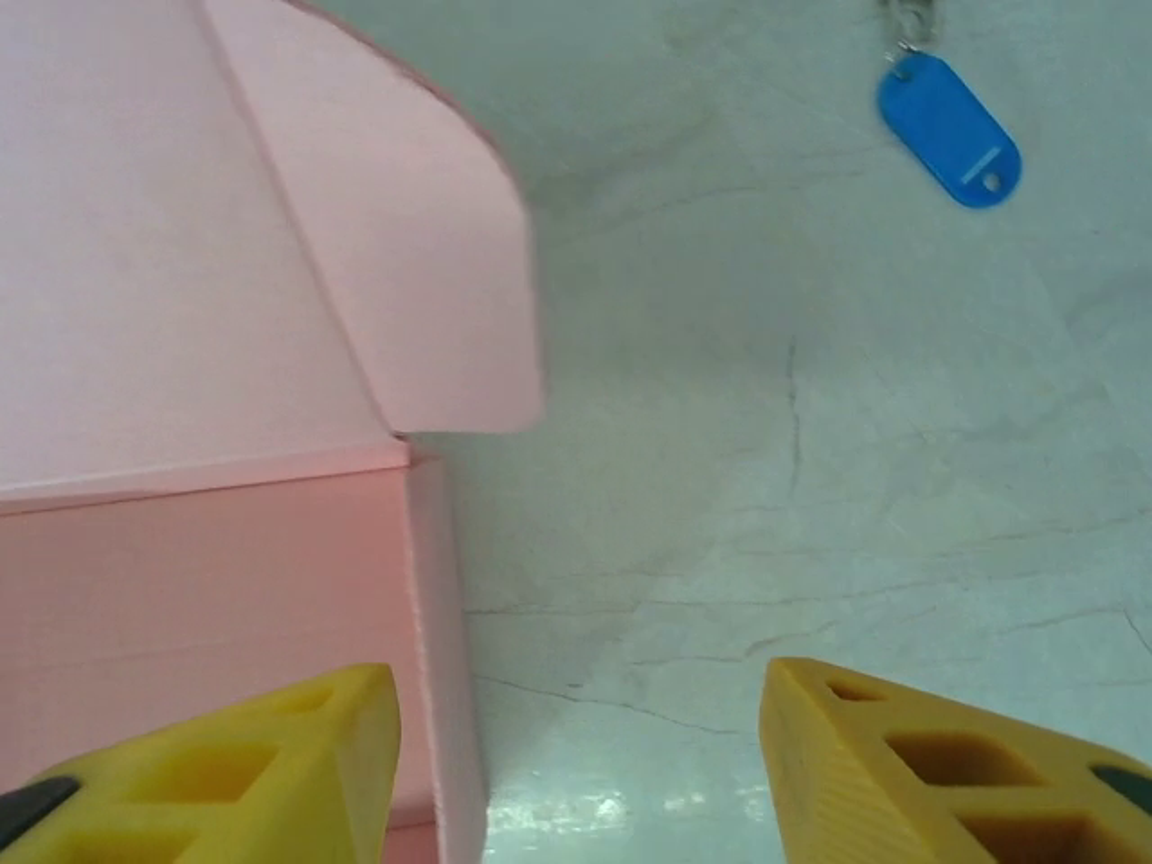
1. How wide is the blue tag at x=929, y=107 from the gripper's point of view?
0.9 inches
